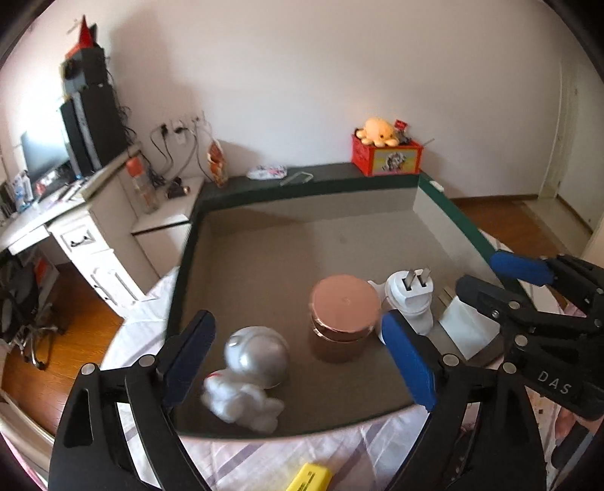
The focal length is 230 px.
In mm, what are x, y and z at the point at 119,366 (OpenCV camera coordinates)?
(-168, 111, 151)

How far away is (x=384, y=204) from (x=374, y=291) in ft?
0.57

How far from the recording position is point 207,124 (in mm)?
927

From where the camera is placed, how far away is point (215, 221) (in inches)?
10.04

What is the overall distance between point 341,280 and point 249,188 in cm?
94.8

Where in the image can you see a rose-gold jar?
(344, 317)

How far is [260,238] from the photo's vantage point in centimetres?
26.3

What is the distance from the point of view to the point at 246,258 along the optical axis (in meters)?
0.24

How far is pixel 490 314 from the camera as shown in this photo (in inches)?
3.57

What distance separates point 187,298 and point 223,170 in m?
0.97

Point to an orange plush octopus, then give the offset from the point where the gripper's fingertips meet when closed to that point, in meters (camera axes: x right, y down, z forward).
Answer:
[381, 132], offset (0.383, -0.554, 0.772)

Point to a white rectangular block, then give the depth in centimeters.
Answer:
[468,329], 13.3 centimeters

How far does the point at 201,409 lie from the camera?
0.416ft

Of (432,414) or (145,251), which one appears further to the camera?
(145,251)

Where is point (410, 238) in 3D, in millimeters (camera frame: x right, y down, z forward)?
(134, -11, 250)

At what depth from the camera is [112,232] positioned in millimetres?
682

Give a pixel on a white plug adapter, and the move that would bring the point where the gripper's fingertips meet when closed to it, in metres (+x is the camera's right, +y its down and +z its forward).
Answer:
[410,302], offset (0.074, 0.000, 0.004)

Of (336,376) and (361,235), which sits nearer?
(336,376)

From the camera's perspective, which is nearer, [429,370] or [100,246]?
[429,370]

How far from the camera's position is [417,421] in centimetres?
11.6

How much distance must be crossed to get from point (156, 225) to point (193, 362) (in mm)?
918
